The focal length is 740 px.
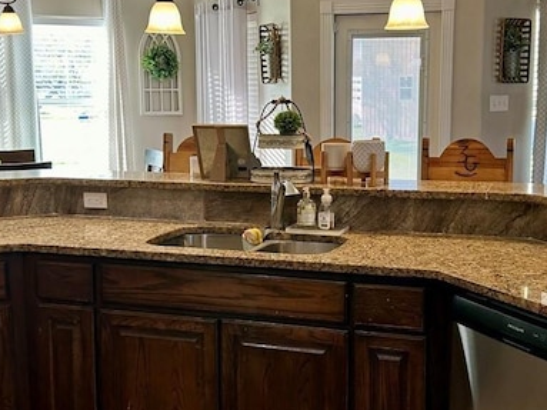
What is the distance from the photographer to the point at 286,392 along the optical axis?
2530mm

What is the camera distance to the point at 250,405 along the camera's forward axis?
2.58 meters

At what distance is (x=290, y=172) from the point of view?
3073 millimetres

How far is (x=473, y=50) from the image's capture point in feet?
17.7

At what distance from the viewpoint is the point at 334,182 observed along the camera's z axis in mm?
3178

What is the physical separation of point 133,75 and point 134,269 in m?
4.65

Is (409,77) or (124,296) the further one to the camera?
(409,77)

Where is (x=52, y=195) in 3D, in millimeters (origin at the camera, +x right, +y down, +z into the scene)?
(-1016, -46, 3415)

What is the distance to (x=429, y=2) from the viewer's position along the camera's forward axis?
5.36 m

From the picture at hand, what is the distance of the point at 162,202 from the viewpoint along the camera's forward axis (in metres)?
3.27

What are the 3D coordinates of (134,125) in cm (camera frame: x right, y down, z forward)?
(-132, -76, 705)

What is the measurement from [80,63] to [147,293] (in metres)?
4.62

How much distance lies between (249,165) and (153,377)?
999 mm

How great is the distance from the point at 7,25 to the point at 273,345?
11.3 feet

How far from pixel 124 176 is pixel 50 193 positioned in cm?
34

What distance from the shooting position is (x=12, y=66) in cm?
634

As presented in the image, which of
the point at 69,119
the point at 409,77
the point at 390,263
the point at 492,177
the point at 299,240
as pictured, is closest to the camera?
the point at 390,263

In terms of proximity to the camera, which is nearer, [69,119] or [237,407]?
[237,407]

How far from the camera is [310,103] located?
5.73m

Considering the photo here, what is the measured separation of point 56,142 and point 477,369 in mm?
5325

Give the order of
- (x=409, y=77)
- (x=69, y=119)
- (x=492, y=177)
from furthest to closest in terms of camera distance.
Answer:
1. (x=69, y=119)
2. (x=409, y=77)
3. (x=492, y=177)

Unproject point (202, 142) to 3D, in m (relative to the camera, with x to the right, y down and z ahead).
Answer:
(-0.31, -0.27, 3.23)

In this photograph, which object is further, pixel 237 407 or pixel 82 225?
pixel 82 225
